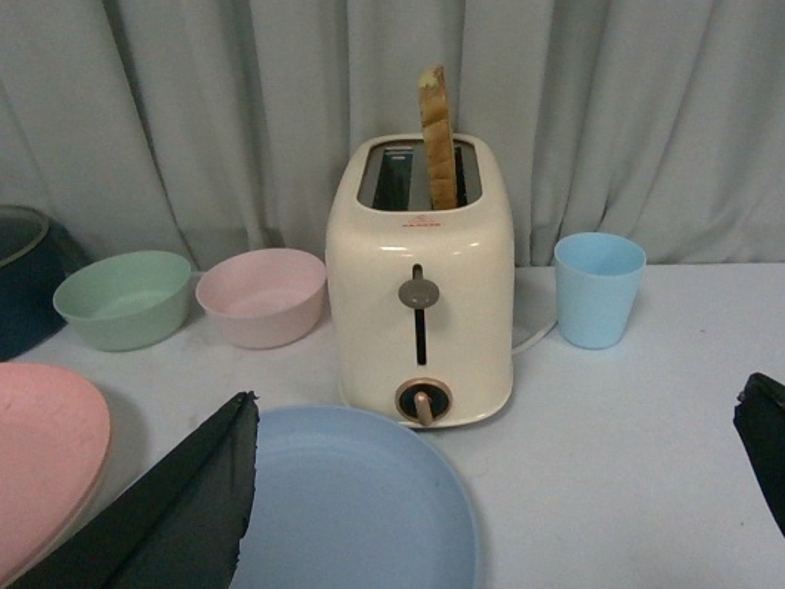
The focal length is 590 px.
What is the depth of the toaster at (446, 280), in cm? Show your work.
Physical span ≈ 12.2 cm
Edges: (328, 280), (513, 280)
Span in pixels = 513 - 328 = 185 px
Distance from the camera = focal length * physical span / span in pixels = 590 * 12.2 / 185 = 38.9 cm
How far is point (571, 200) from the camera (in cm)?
58.3
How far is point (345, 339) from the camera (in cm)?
40.6
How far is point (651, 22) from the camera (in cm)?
47.7
